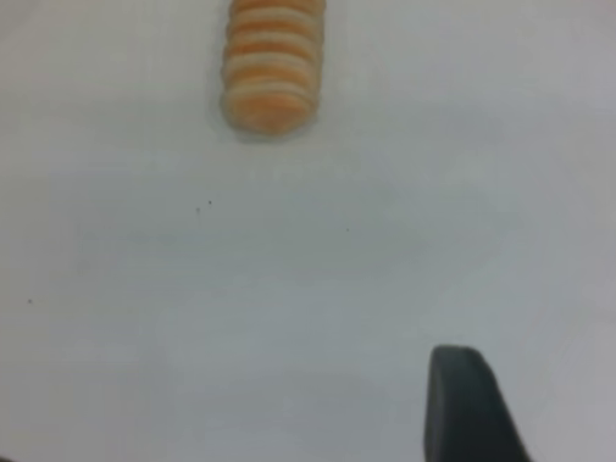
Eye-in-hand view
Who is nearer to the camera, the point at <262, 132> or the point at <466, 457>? point at <466, 457>
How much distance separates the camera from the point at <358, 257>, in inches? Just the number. 18
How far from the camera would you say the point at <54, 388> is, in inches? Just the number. 16
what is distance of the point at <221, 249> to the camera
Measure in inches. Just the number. 18
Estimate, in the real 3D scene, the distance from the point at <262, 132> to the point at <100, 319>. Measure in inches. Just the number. 6
